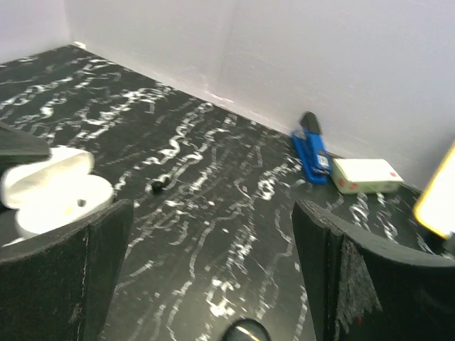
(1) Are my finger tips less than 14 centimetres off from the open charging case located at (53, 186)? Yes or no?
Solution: yes
